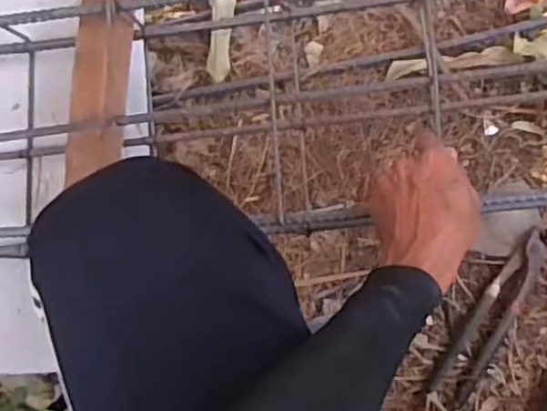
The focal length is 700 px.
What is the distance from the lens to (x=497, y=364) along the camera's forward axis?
2.344ft

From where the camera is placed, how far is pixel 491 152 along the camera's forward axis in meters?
0.763

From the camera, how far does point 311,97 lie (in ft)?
2.642

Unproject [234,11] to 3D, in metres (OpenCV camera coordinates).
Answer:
(-0.045, -0.226, 0.831)

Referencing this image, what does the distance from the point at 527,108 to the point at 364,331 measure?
42.7 centimetres

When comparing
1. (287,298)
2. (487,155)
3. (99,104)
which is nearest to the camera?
(287,298)

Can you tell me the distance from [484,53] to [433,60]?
0.186 ft

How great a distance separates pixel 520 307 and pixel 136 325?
42.9 centimetres

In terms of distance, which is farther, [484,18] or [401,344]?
[484,18]

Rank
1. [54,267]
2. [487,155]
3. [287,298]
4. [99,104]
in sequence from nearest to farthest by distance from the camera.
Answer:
[54,267] → [287,298] → [99,104] → [487,155]

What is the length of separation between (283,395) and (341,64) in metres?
0.451

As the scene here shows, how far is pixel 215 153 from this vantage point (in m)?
0.822

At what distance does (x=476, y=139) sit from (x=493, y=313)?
0.633 ft

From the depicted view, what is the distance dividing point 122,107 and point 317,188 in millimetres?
225

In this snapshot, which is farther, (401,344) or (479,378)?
(479,378)

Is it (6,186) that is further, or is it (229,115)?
(229,115)

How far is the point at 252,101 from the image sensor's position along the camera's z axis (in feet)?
2.707

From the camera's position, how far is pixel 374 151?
30.64 inches

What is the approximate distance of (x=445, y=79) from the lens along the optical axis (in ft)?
2.510

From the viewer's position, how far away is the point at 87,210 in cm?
45.3

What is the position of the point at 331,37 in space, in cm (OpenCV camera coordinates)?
(6.8, -19.4, 81.4)

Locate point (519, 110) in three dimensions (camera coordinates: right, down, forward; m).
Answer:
(0.275, -0.107, 0.766)

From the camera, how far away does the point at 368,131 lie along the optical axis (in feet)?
2.565
